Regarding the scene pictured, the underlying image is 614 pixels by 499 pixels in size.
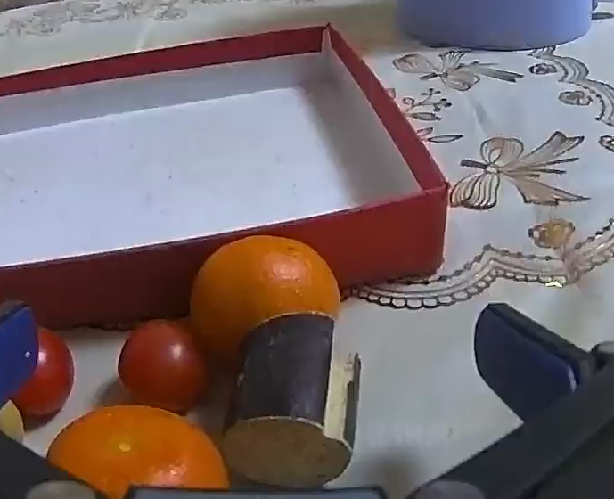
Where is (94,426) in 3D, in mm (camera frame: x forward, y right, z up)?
(150, -50, -44)

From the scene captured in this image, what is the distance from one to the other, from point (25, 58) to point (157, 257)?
376 mm

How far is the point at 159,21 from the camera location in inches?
21.14

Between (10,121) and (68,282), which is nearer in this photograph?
(68,282)

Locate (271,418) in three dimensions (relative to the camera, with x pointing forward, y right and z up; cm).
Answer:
(15.3, -0.8, -4.0)

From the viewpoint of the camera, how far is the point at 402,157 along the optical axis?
262 mm

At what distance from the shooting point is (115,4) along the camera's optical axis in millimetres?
614

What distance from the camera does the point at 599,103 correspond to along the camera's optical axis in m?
0.329

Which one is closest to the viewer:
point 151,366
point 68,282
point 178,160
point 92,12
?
point 151,366

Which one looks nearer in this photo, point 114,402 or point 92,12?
point 114,402

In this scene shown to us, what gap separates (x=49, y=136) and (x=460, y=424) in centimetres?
28.2

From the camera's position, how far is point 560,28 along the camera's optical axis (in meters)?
0.412

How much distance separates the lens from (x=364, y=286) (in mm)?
235

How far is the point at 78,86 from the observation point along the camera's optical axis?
36.0cm

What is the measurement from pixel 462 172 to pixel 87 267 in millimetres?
168

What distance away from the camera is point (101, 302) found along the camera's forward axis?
0.714ft

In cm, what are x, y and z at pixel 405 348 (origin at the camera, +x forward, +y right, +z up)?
(20.7, 3.1, -3.2)

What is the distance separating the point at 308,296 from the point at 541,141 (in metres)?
0.173

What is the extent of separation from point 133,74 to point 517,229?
0.232m

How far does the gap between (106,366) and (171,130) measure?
0.171 m

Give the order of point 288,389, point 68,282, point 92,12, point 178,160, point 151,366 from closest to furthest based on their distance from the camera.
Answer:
point 288,389, point 151,366, point 68,282, point 178,160, point 92,12

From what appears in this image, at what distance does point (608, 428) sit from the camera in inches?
2.91

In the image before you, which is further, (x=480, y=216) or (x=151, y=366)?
(x=480, y=216)
